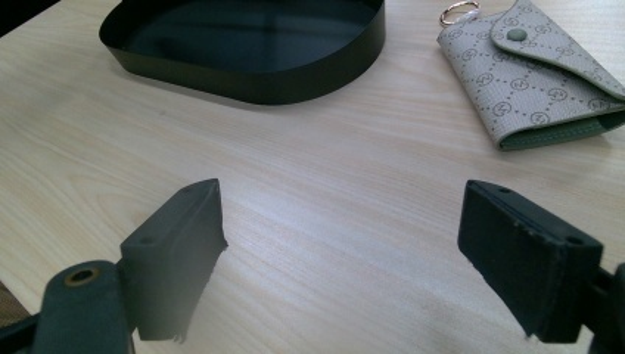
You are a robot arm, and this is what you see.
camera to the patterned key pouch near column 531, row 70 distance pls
Around 175 millimeters.
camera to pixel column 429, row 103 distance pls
Around 206 millimeters.
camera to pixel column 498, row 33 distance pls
Around 191 millimeters.
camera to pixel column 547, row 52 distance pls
Around 174 millimeters.
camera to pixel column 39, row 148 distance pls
Around 271 millimeters.
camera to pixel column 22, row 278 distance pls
Around 192 millimeters.
